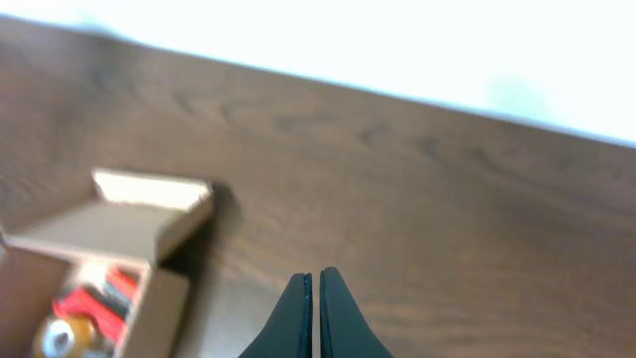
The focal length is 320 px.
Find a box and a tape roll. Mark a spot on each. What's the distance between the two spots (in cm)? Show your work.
Box: pixel (117, 223), depth ≈ 43.2 cm
Tape roll: pixel (67, 334), depth ≈ 39.7 cm
Gap in the image plane ≈ 14.0 cm
Depth gap = 43.2 − 39.7 = 3.5 cm
Total distance = √(gap in the image plane² + depth gap²) = √(14.0² + 3.5²) = 14.4 cm
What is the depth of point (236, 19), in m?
0.483
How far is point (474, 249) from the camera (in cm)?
41.6
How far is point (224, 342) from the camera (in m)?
0.398
